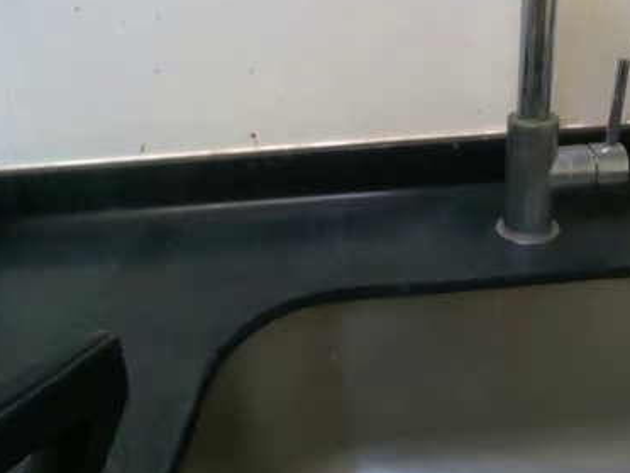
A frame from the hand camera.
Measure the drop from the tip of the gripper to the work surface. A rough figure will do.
18 cm.
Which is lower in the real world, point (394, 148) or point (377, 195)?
Point (377, 195).
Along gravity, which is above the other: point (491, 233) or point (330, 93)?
Point (330, 93).
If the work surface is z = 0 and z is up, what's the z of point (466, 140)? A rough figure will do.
5 cm.
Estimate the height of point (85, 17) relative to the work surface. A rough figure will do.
17 cm.
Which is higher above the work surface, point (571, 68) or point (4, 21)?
Point (4, 21).
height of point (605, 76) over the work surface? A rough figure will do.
9 cm.
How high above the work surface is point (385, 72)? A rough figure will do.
11 cm.
